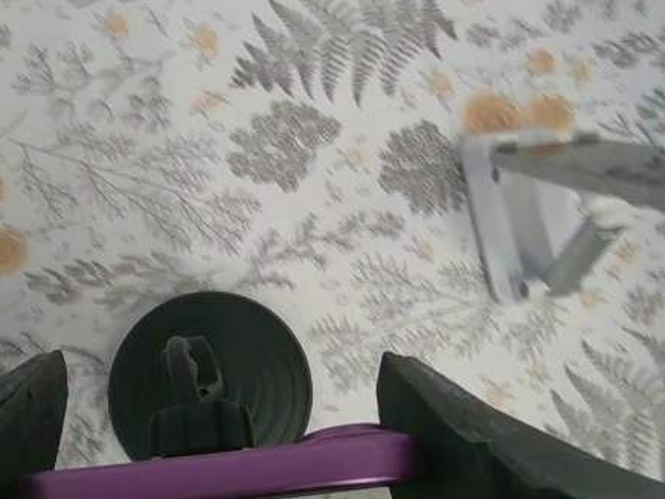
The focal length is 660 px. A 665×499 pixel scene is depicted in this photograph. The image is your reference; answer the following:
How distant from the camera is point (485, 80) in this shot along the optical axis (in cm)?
45.6

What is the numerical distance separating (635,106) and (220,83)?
0.279m

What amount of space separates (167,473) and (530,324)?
35.3cm

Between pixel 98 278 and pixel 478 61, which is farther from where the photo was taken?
pixel 478 61

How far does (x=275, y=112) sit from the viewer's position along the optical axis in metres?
0.419

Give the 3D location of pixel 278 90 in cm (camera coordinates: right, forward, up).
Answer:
(-3.6, 42.3, 10.1)

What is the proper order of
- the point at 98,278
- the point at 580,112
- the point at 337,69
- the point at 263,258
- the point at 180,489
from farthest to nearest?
the point at 580,112, the point at 337,69, the point at 263,258, the point at 98,278, the point at 180,489

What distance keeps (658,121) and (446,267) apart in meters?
0.186

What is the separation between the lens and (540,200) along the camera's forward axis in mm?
432

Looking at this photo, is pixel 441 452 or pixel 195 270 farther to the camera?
pixel 195 270

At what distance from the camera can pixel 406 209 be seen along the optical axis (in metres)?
0.420

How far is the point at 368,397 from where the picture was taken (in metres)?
0.385

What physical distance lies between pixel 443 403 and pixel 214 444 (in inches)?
1.98

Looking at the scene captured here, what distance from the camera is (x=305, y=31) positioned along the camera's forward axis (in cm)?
43.8

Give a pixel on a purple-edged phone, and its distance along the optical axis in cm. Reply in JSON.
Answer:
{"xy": [278, 466], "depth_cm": 10.0}

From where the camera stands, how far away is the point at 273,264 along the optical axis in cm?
39.3

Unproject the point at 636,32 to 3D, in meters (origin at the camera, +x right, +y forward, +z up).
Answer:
(0.207, 0.491, 0.148)

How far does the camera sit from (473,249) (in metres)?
0.423
